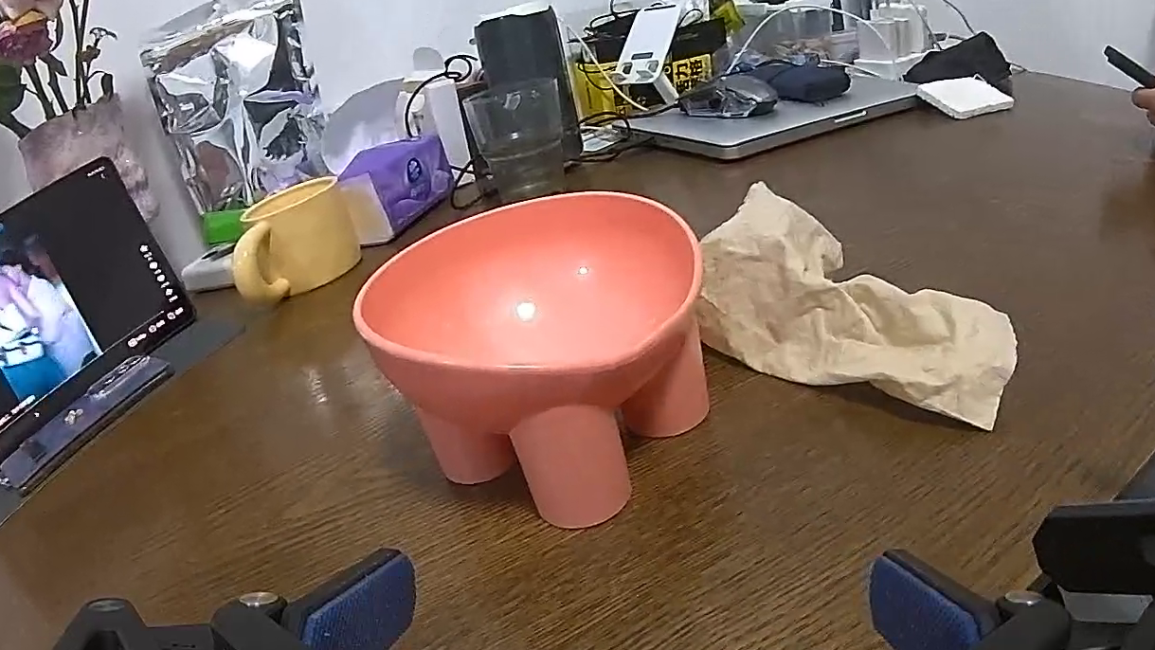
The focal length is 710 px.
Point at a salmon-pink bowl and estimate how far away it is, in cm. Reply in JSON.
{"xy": [538, 319], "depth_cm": 30.0}
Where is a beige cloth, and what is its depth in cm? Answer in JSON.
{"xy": [775, 311], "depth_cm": 30.8}
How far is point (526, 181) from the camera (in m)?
0.587
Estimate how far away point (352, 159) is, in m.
0.583
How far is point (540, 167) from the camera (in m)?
0.585
